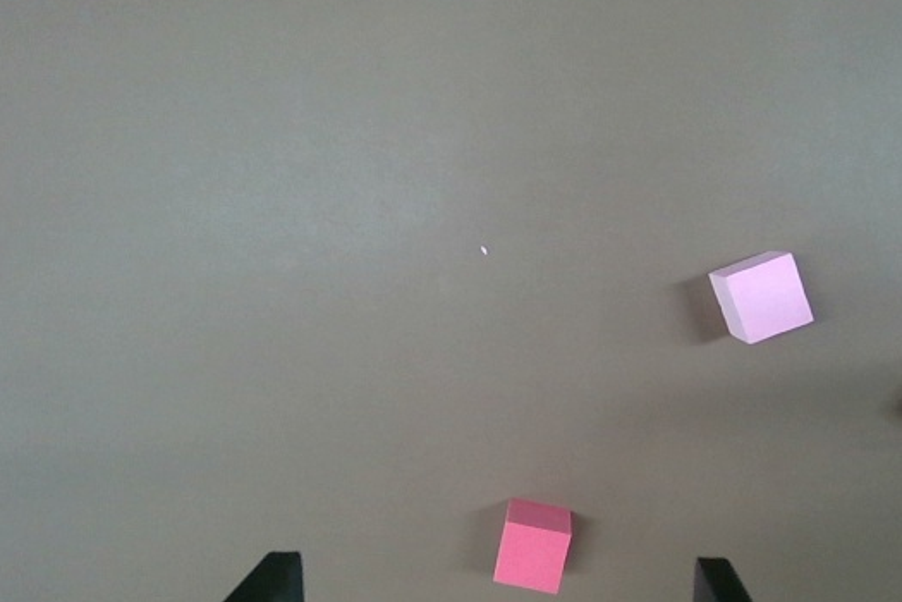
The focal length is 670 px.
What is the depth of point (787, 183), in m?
0.609
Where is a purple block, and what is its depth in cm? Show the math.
Location: (760, 289)
Opposite edges: (723, 311), (800, 282)
Span in pixels = √((800 - 723)² + (311 - 282)²) = 82 px
True span ≈ 6.9 cm
Distance = focal length × true span / span in pixels = 670 × 6.9 / 82 = 56.4 cm
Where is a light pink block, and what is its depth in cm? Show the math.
Location: (533, 546)
Opposite edges: (525, 586), (543, 504)
Span in pixels = √((543 - 525)² + (586 - 504)²) = 84 px
True span ≈ 7.7 cm
Distance = focal length × true span / span in pixels = 670 × 7.7 / 84 = 61.4 cm
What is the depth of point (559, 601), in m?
0.671
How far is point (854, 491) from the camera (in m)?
0.652
